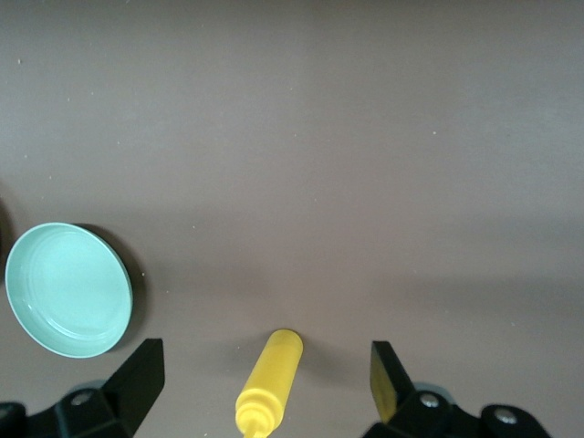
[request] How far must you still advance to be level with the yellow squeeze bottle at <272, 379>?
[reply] 0.184 metres
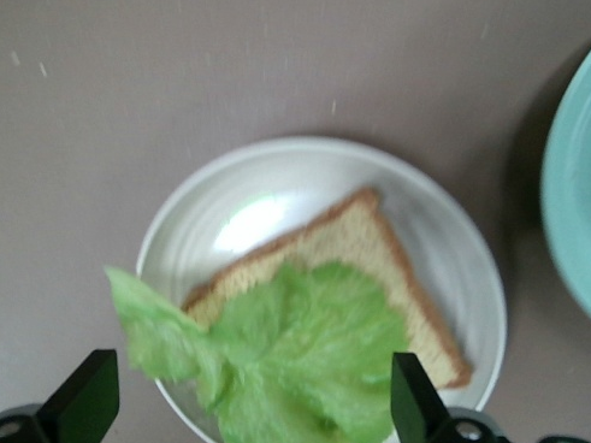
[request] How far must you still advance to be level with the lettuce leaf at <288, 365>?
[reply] 0.081 metres
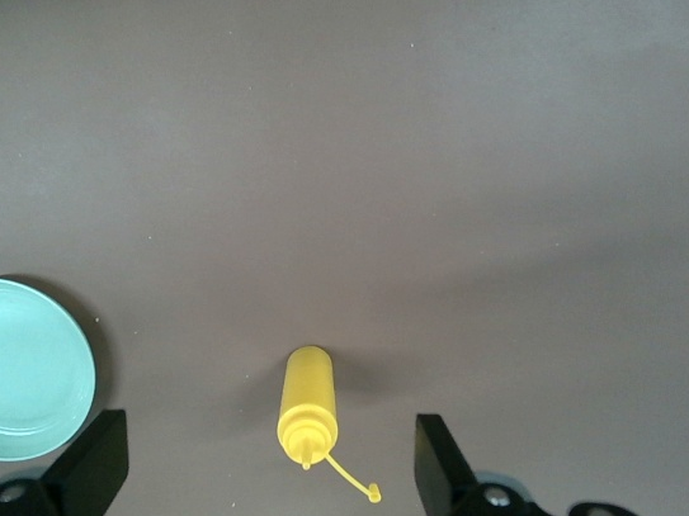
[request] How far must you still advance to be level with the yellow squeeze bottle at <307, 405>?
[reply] 0.209 metres
